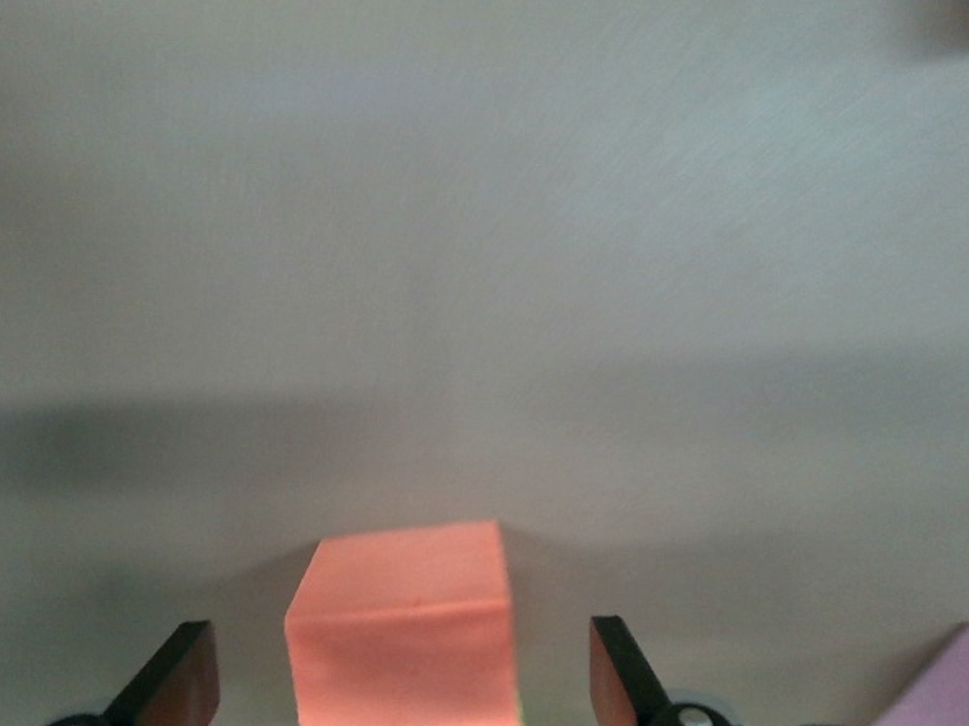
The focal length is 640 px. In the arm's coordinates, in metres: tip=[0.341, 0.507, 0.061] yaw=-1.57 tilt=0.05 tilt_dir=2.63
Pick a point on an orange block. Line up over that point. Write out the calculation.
Orange block: at (404, 656)
Going straight down, the gripper lands at: (406, 626)
Error right in the image ≈ -0.001 m
Error up in the image ≈ -0.008 m
Image right, in the arm's axes = (cos(yaw), sin(yaw)) = (cos(-1.57), sin(-1.57)) = (0.001, -1.000)
Image up, in the arm's axes = (-sin(yaw), cos(yaw)) = (1.000, 0.001)
Move = error right × image right + error up × image up = -0.001 × (0.001, -1.000) + (-0.008) × (1.000, 0.001) = (-0.008, 0.001) m
Target = tip + move = (0.341, 0.507) + (-0.008, 0.001) = (0.333, 0.508) m
Distance to move = √((-0.008)² + 0.001²) = 0.008 m
Lined up before moving (within 0.02 m)? 0.008 < 0.02, so yes
